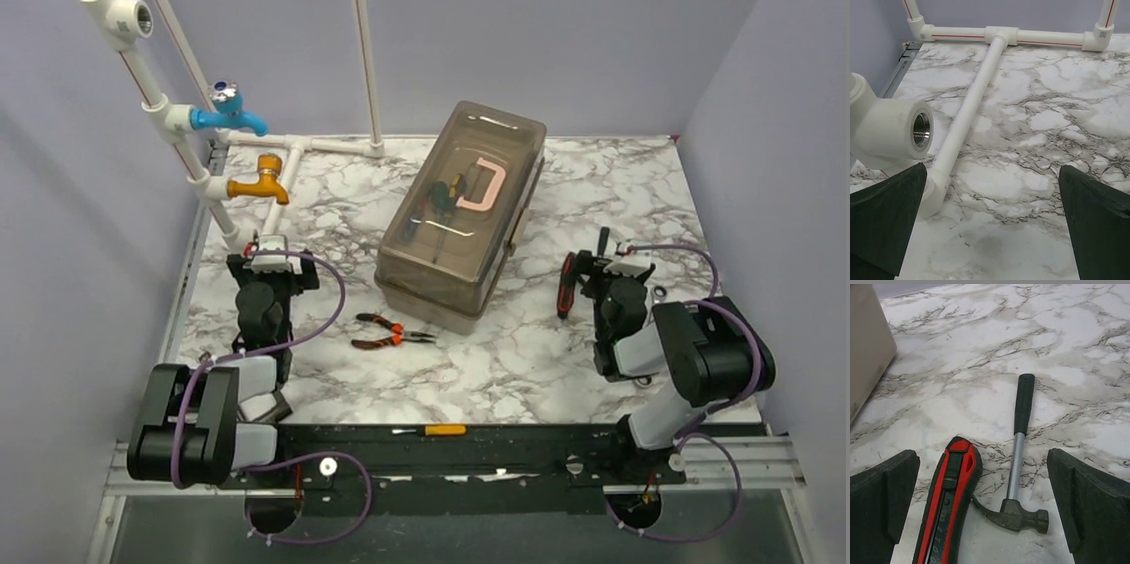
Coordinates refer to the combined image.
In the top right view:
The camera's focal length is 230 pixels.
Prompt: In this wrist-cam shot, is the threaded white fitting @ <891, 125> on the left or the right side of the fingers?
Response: left

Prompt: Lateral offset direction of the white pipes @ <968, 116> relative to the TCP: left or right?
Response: left

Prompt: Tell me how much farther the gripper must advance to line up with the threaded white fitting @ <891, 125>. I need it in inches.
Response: roughly 0.3 in

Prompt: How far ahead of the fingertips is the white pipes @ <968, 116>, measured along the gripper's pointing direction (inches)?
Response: roughly 6.2 in

